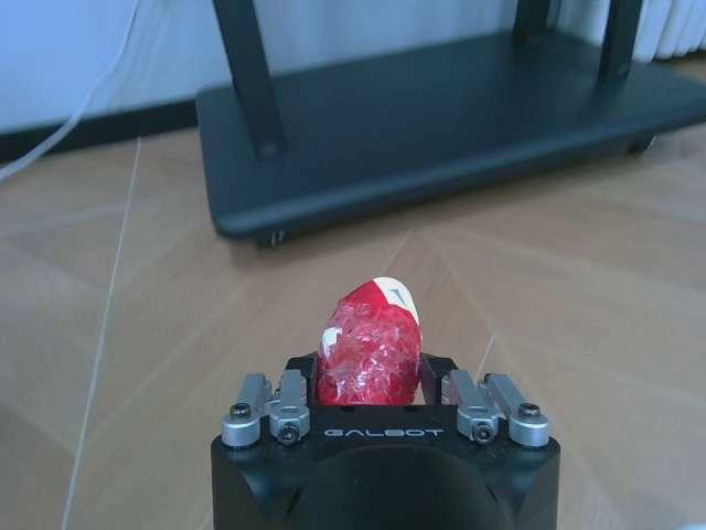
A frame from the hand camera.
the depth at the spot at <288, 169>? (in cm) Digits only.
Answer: 53.1
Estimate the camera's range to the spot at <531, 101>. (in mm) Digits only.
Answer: 615
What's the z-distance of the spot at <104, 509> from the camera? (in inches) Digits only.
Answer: 13.3
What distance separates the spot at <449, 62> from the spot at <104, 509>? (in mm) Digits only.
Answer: 781
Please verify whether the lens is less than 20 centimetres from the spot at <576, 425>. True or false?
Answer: false
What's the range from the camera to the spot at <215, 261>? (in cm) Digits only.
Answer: 54.6
